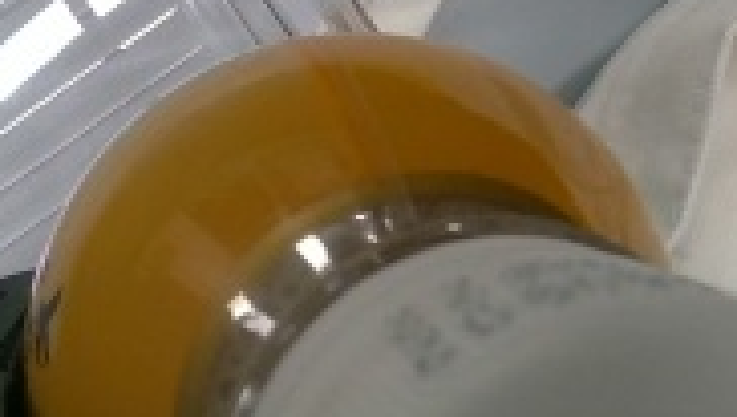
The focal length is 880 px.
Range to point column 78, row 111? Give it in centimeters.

Depth: 18.9 cm.

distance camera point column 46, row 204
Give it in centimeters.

The depth is 18.8 cm.

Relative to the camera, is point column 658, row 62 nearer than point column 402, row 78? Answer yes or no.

No.

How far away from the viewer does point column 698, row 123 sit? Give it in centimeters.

About 13.7 cm from the camera.

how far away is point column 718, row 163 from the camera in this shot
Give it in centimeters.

Roughly 15.4 cm.

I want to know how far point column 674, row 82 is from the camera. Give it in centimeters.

The camera is 14.4 cm from point column 674, row 82.

